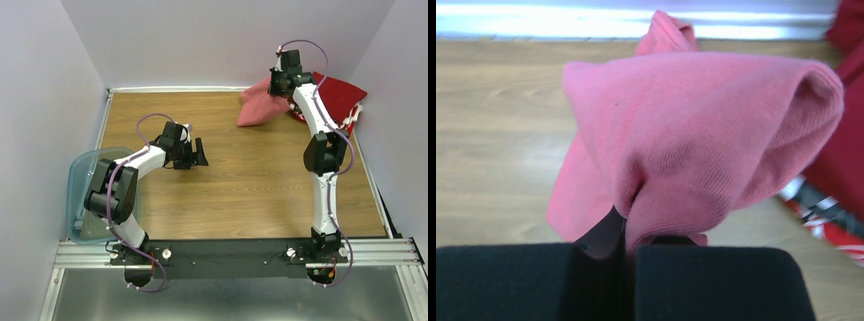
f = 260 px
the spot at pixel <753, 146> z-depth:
3 inches
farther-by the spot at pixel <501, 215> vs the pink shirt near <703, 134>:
10 inches
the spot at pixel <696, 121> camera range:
3 inches
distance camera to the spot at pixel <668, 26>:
11 inches
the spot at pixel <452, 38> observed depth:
13 inches
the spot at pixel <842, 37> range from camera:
9 inches
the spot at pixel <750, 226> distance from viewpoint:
11 inches
